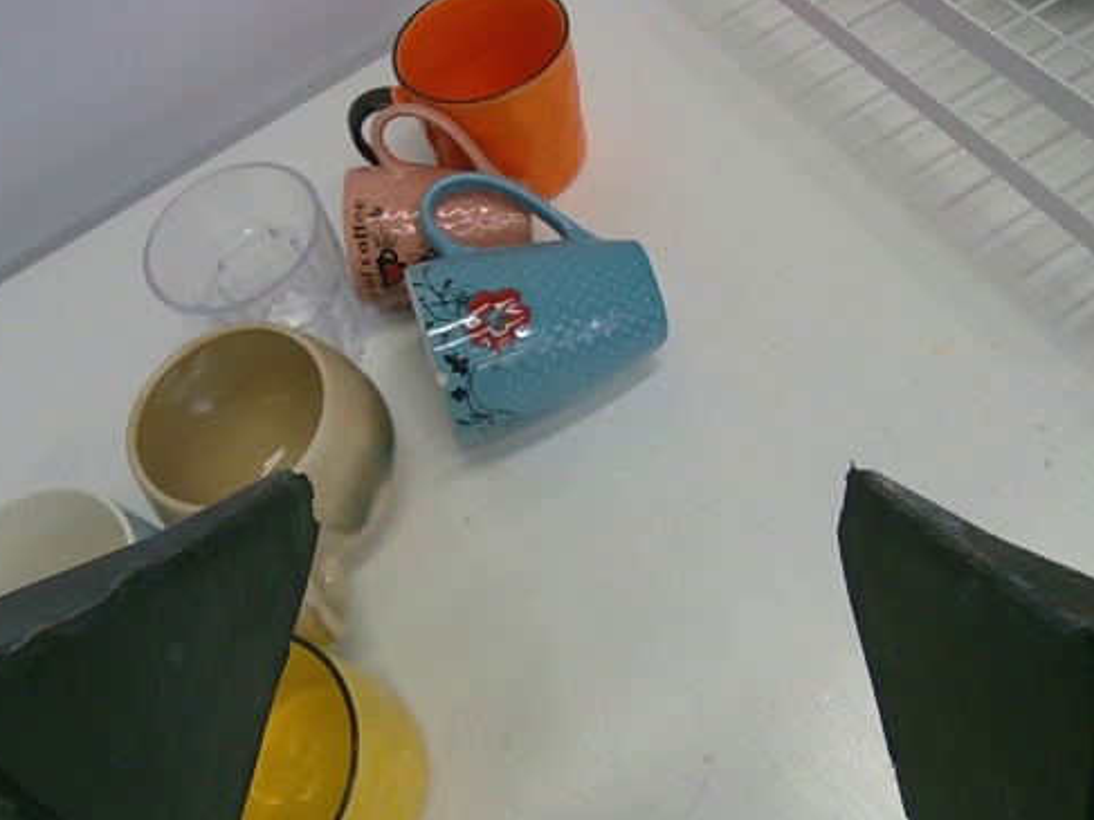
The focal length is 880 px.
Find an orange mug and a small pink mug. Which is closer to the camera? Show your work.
Orange mug: pixel (484, 52), depth: about 47.3 cm
Small pink mug: pixel (385, 243), depth: about 41.1 cm
Comparison: 41.1 < 47.3
Closer: small pink mug
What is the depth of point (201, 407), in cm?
37.2
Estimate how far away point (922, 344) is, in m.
0.410
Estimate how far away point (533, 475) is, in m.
0.409
